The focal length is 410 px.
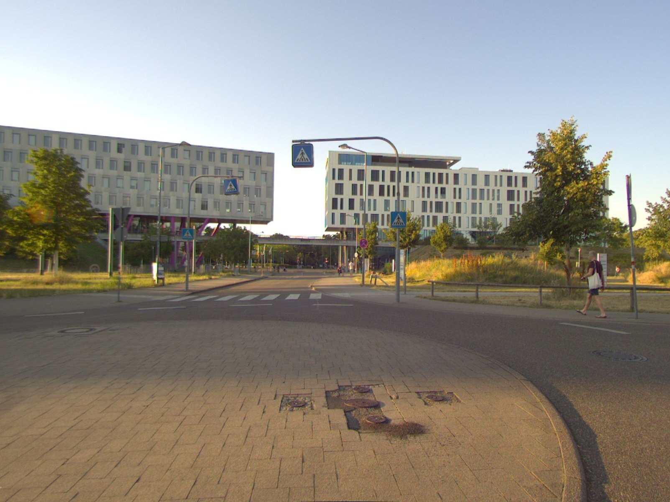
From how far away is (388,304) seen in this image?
13.4 meters

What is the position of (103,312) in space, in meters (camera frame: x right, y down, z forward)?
(-6.87, 1.77, 12.51)

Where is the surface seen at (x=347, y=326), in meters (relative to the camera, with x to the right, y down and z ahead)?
(0.28, 1.64, 9.32)

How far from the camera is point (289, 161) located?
15.7m

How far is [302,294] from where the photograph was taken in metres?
18.3

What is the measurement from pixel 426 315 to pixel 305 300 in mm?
5912

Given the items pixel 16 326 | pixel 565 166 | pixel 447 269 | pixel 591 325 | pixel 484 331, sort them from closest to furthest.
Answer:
pixel 484 331
pixel 591 325
pixel 16 326
pixel 565 166
pixel 447 269

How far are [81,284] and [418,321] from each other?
816 inches

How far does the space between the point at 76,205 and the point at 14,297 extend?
39.1ft

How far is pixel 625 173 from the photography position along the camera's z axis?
1093cm

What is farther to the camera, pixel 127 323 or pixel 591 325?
pixel 127 323

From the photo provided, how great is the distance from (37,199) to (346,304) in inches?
873

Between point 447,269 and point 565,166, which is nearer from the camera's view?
point 565,166

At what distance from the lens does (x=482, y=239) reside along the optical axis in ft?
259

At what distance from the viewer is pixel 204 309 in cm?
1255

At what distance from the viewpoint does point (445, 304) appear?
43.7 ft

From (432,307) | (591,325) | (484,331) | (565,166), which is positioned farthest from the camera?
(565,166)

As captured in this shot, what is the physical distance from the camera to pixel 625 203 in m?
10.8

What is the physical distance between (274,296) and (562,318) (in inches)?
440

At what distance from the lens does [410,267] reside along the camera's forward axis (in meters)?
37.2

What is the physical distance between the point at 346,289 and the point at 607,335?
13.2m

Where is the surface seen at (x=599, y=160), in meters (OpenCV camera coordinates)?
(9.40, -3.10, 14.32)

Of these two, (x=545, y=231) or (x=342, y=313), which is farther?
(x=545, y=231)
